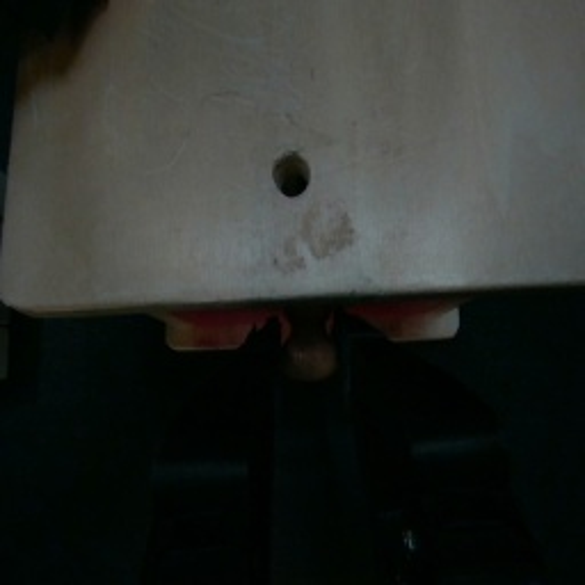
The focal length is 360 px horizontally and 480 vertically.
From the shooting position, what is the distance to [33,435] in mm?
171

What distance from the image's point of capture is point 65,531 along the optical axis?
163 millimetres

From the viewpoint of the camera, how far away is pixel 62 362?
6.86 inches

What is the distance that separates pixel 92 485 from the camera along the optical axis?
16.5cm

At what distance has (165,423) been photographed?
0.17 meters

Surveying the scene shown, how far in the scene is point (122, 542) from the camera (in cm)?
16.0

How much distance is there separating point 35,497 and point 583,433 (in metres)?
0.25

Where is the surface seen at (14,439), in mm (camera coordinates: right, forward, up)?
(-133, 171, -53)

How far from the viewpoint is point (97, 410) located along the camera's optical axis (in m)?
0.17

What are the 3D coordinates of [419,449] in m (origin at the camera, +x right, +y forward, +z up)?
(0.026, 0.072, -0.023)

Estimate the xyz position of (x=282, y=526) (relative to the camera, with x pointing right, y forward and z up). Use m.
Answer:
(-0.004, 0.153, -0.075)

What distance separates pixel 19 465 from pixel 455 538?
192 mm

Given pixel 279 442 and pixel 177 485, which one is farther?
pixel 279 442

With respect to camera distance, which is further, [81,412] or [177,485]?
[81,412]

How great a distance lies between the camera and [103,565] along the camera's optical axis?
0.523 ft

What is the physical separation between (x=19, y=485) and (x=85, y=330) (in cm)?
6.1

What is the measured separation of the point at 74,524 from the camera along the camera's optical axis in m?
0.16

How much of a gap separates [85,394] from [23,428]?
3.3cm

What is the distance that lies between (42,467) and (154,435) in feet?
0.18

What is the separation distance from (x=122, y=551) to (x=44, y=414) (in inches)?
2.45

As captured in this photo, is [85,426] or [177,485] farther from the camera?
[85,426]
